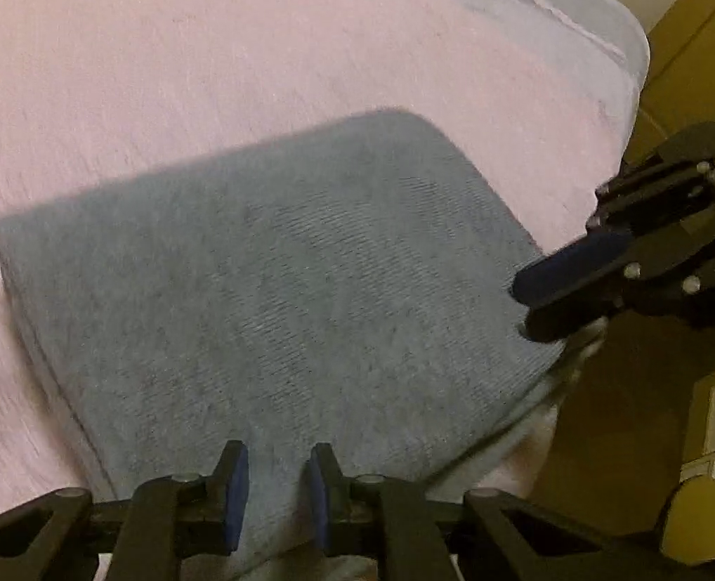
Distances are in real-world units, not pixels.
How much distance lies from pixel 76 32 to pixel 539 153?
0.337 metres

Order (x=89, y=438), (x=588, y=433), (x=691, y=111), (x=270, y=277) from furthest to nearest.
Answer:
(x=691, y=111)
(x=588, y=433)
(x=270, y=277)
(x=89, y=438)

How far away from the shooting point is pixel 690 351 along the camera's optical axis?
1.411 meters

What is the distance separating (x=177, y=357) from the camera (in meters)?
0.160

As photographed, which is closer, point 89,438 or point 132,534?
point 132,534

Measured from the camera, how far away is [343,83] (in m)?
0.332

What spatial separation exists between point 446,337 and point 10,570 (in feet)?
0.546

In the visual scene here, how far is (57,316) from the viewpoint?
0.503 ft

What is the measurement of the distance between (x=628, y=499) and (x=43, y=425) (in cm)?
125.7

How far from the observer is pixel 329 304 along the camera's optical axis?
0.190m

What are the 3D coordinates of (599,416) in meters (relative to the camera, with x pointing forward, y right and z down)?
(1.139, 0.583, 0.281)

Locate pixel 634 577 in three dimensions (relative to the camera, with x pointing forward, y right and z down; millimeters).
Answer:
(62, 43, 40)

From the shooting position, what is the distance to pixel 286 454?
15.6 cm

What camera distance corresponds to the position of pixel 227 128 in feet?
0.893

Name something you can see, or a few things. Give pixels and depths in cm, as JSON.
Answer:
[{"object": "folded grey garment", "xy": [270, 293], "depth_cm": 18.4}]

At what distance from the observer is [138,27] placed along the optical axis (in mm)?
301
